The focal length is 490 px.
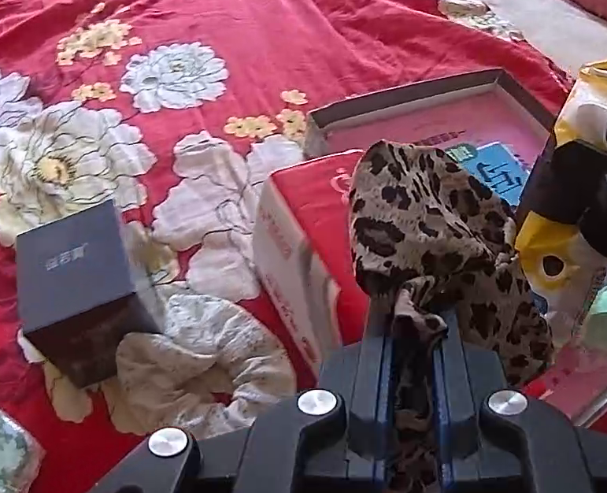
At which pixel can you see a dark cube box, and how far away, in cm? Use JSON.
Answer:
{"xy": [76, 290], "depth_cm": 24.3}

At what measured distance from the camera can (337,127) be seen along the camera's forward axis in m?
0.39

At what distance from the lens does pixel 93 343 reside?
0.840ft

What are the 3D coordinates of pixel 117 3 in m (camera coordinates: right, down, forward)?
(-0.236, -0.272, 0.494)

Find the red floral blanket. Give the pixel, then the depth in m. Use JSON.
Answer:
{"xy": [105, 2], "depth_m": 0.487}

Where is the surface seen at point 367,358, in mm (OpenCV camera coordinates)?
(12, 23, 96)

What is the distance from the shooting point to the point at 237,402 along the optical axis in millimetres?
272

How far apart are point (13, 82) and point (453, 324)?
503mm

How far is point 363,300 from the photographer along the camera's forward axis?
226 millimetres

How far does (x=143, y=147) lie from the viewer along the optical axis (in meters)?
0.38

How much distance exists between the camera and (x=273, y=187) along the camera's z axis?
26.0cm

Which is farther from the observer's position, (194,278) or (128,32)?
(128,32)

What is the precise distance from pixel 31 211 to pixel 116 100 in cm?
13.9

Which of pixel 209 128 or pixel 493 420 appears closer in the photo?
pixel 493 420

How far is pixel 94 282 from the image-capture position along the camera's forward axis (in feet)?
0.81

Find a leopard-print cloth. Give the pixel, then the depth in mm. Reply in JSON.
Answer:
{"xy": [436, 247], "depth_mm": 109}

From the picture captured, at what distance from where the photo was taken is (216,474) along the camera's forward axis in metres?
0.08

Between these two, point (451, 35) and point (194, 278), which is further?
point (451, 35)

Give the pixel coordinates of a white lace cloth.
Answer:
(201, 359)

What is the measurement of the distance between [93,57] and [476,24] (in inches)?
18.48

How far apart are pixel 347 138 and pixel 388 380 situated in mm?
322

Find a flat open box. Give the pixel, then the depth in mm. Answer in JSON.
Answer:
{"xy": [420, 114], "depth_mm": 421}
